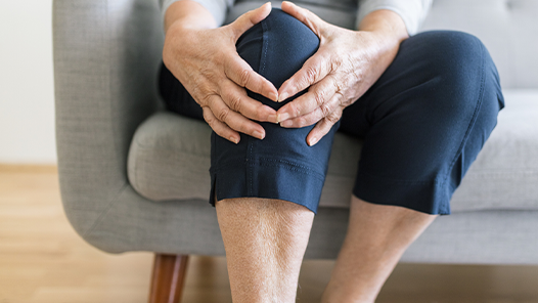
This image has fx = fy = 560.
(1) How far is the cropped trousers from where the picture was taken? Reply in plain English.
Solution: 29 inches from the camera.
